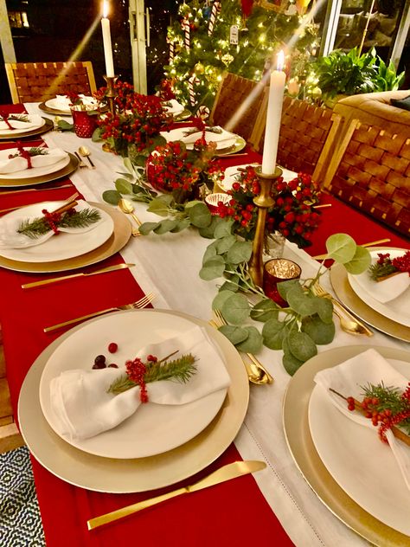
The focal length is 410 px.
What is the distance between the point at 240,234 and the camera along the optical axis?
0.80 m

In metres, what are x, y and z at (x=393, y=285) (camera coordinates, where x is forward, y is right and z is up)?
(0.71, 0.33, -0.02)

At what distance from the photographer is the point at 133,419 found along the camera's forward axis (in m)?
0.50

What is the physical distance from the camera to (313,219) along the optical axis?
740 mm

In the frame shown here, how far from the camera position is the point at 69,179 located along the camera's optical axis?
1.22 metres

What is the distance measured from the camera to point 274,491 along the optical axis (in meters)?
0.47

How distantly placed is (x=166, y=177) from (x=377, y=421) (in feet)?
2.43

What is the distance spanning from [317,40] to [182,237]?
10.6 feet

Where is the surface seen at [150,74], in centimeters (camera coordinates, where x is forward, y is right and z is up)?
(405, -54, 199)

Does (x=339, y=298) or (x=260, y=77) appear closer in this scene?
(x=339, y=298)

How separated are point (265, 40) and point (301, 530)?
3538mm

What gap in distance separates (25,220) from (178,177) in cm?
37

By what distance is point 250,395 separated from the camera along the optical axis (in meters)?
0.58

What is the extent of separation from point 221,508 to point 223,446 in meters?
0.06

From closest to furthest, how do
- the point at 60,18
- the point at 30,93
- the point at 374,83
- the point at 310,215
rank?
the point at 310,215 < the point at 30,93 < the point at 60,18 < the point at 374,83

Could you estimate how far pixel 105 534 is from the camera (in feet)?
1.40

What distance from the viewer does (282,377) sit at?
61 centimetres

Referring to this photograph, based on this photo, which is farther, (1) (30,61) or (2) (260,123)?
(1) (30,61)

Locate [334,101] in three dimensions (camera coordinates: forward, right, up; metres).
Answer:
(3.93, 1.25, 1.66)

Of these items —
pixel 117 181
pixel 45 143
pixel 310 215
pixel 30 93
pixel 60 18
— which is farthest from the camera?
pixel 60 18

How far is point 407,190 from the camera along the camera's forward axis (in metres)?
1.11

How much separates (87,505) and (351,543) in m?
0.28
